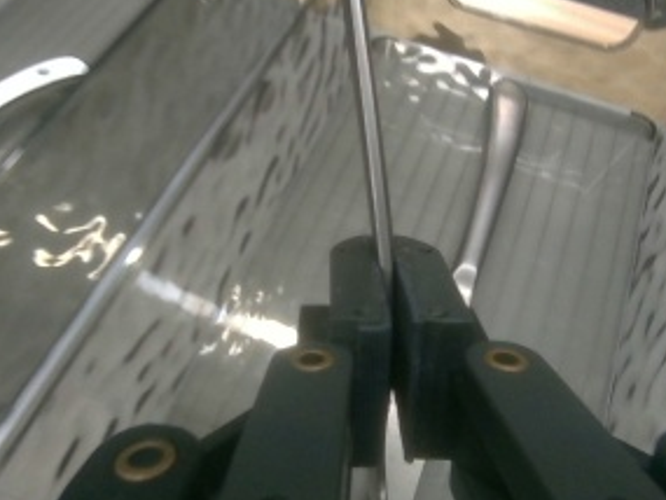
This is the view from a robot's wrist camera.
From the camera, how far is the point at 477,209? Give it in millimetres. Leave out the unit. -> 224
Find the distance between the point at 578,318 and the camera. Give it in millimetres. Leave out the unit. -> 204
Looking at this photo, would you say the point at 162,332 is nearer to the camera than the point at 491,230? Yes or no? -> Yes
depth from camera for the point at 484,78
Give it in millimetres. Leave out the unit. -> 257
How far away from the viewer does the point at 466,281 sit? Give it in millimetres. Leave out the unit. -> 205
